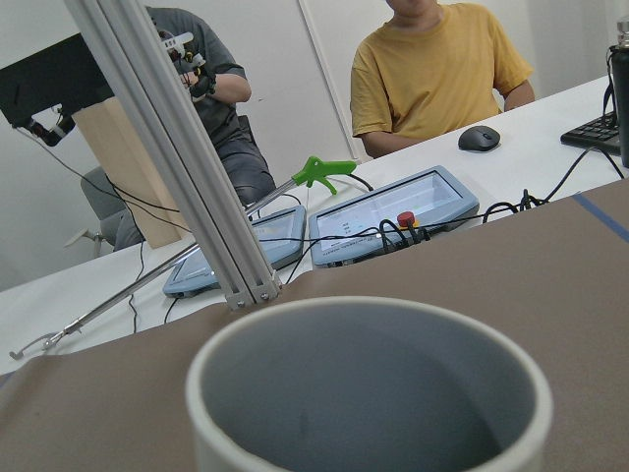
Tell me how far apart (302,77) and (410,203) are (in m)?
1.630

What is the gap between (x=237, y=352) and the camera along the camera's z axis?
0.137m

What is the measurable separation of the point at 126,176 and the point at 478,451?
1.180 meters

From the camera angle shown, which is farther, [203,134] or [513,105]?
[513,105]

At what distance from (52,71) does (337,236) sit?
31.10 inches

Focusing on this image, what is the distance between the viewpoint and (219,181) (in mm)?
500

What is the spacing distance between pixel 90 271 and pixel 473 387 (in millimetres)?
1316

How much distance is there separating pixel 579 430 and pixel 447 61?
129.0cm

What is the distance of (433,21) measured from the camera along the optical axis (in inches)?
54.59

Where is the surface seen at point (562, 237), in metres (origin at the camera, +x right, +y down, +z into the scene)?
(0.256, 0.003, 0.471)

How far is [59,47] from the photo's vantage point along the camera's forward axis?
1.025 metres

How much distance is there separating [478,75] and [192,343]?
1230 millimetres

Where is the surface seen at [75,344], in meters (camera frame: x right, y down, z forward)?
(-0.474, 0.217, 0.895)

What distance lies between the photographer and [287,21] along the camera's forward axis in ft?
7.142

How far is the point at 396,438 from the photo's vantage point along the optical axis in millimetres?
151

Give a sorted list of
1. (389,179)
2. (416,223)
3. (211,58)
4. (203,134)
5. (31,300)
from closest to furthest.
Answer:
(203,134) < (416,223) < (389,179) < (31,300) < (211,58)

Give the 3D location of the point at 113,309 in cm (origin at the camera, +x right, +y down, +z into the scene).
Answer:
(-43.5, 16.1, 97.8)

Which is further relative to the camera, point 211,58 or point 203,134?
point 211,58

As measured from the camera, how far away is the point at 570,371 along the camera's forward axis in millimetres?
332

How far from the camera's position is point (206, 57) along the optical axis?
1552 mm

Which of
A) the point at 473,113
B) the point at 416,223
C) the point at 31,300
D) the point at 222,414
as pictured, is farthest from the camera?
the point at 473,113

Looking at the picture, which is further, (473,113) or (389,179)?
(473,113)

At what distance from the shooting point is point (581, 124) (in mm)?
939
